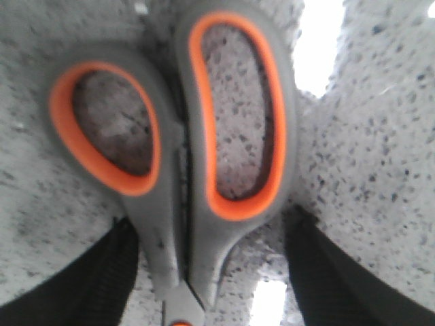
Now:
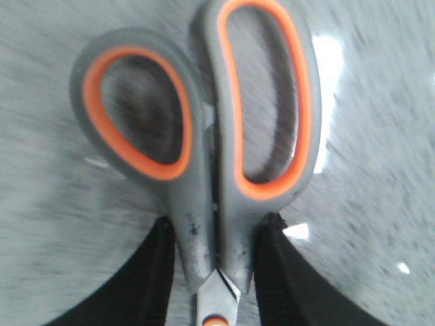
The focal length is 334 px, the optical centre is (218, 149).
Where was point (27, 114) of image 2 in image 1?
out of view
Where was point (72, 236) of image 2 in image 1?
[11, 208]
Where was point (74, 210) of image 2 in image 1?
[7, 181]
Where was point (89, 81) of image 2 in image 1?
moved
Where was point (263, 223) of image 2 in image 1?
moved
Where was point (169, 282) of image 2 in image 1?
on the gripper
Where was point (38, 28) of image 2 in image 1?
out of view
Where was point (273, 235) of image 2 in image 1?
on the gripper
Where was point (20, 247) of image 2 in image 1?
out of view
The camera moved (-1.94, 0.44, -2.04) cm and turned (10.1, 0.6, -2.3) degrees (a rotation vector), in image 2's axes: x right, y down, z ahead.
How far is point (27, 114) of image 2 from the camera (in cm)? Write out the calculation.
Same point in image 1: out of view, so can't triangulate
Depth by eye ≈ 13.3 cm
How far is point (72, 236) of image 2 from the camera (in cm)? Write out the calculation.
Same point in image 1: (11, 208)
Lens distortion: small
Corrected for the turn = (11, 208) rotated by (-10.1, -0.6, 2.3) degrees = (-7, 263)
Parallax in x = -7 − 72 = -79 px
Pixels from centre = -7 − 218 = -225 px
Depth = (focal length × move right − pixels from centre × move ahead) ÷ parallax = (334 × (-1.94) − (-225) × (-2.04)) ÷ (-79) = (-647.96 − 459) ÷ (-79) = -1106.96 ÷ (-79) = 14.0 cm
